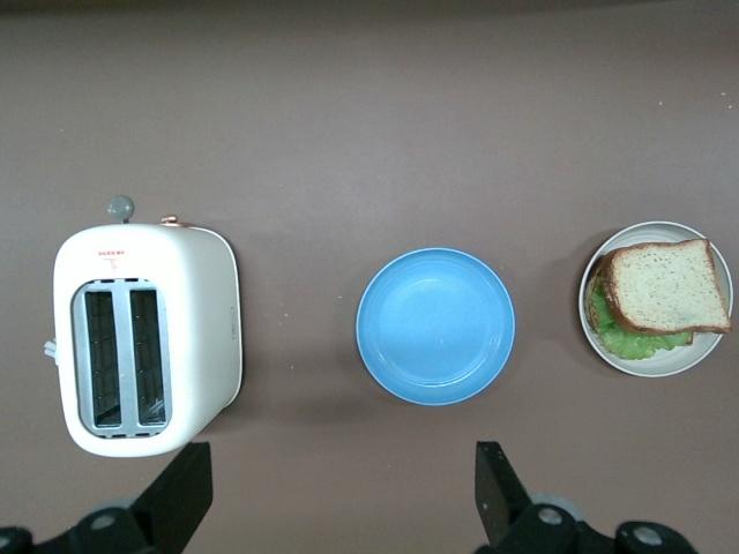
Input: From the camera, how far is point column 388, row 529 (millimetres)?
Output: It's 598 mm away.
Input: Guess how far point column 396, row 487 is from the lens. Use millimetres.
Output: 595 mm.
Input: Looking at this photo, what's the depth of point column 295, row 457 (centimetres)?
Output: 59.0 cm from the camera.
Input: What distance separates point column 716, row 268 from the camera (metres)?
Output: Roughly 0.569 m.
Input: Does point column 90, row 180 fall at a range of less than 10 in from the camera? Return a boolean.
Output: False
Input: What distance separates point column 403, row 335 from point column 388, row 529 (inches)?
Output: They're about 10.4 in apart.
